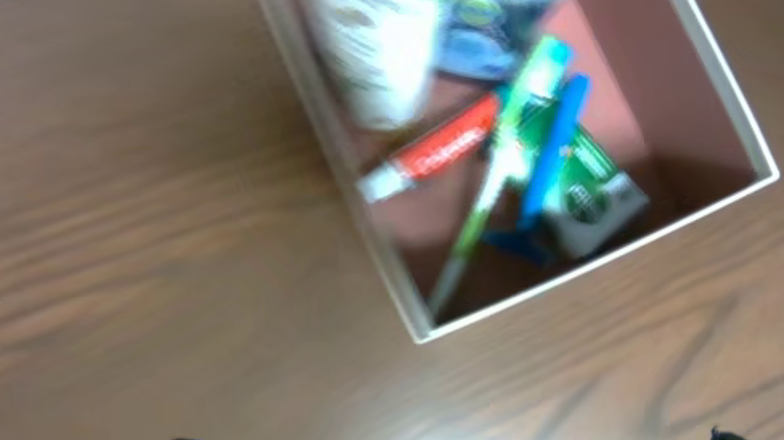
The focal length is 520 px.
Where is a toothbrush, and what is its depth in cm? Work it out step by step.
Location: (551, 53)
Opposite edges: (429, 300), (556, 39)
Span in the image = sqrt((556 - 429)^2 + (300 - 39)^2) = 290 px
True span: about 16.7 cm
Distance = focal length * true span / span in the image = 520 * 16.7 / 290 = 29.9 cm
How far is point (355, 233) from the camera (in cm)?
32.5
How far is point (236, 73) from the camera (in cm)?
32.8
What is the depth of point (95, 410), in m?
0.303
